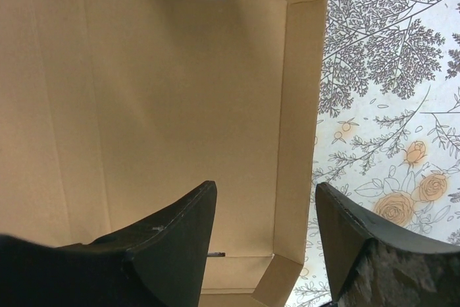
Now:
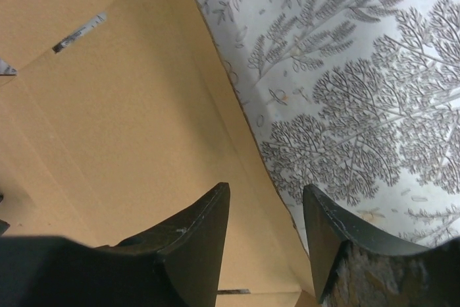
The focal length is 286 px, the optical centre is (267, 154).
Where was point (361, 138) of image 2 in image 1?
[339, 54]
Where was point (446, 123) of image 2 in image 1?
[397, 40]
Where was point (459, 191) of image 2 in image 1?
[409, 96]
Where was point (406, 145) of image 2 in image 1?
[371, 60]
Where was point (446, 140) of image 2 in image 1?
[398, 55]
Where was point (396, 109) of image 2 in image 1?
[363, 29]
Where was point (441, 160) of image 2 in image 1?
[396, 71]
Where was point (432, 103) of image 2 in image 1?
[387, 24]
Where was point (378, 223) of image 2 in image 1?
[353, 132]
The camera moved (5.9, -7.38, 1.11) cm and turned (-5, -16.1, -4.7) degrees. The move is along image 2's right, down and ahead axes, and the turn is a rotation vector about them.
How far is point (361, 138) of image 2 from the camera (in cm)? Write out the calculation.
Same point in image 1: (339, 54)
Lens distortion: small
With the camera's turn undone = (339, 54) rotated by (5, 16.1, 4.7) degrees = (450, 21)
Shift in y = 21 - 138 = -117 px
Pixels from centre = 21 - 154 = -133 px
Depth = (focal length · move down - pixels from centre · move ahead) / shift = (286 · (-7.38) - (-133) · 1.11) / (-117) = (-2110.68 - (-147.63)) / (-117) = -1963.05 / (-117) = 16.8 cm
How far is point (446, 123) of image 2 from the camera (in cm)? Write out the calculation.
Same point in image 1: (397, 40)
Lens distortion: small
With the camera's turn undone = (397, 40) rotated by (5, 16.1, 4.7) degrees = (535, 0)
Shift in y = 0 - 123 = -123 px
Pixels from centre = 0 - 154 = -154 px
Depth = (focal length · move down - pixels from centre · move ahead) / shift = (286 · (-7.38) - (-154) · 1.11) / (-123) = (-2110.68 - (-170.94)) / (-123) = -1939.74 / (-123) = 15.8 cm
